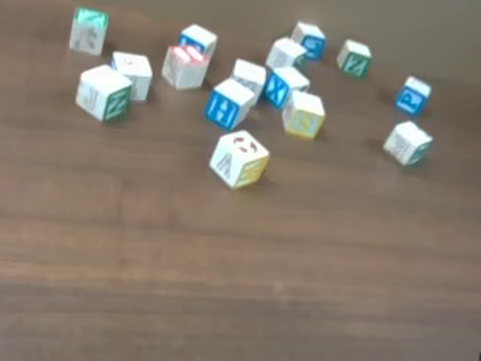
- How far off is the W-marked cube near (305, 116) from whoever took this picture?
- 0.512 m
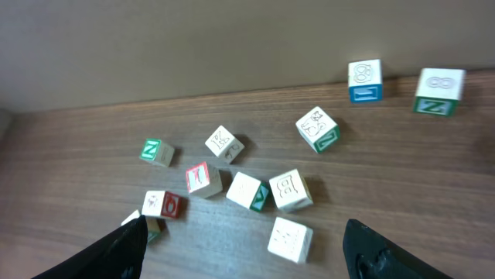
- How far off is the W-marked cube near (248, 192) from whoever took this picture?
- 0.253 m
